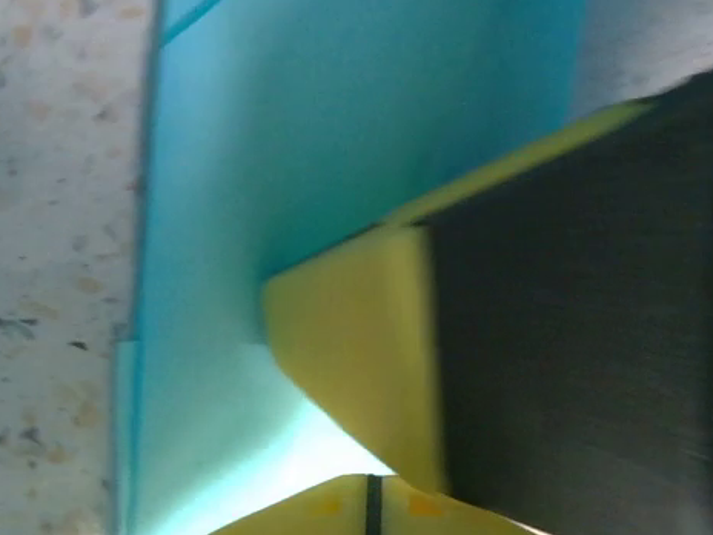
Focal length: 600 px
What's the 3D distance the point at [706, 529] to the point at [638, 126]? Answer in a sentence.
Taking depth into account, the point at [706, 529] and the point at [638, 126] are 5 centimeters apart.

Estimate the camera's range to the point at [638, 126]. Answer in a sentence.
The point at [638, 126] has a depth from the camera of 6 centimeters.

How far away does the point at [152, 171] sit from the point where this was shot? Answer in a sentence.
The z-distance from the camera to the point at [152, 171] is 9 centimeters.

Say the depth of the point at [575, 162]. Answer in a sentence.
The point at [575, 162] has a depth from the camera of 6 centimeters.

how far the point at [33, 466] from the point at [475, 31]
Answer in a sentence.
The actual distance between the point at [33, 466] and the point at [475, 31] is close to 11 centimeters.

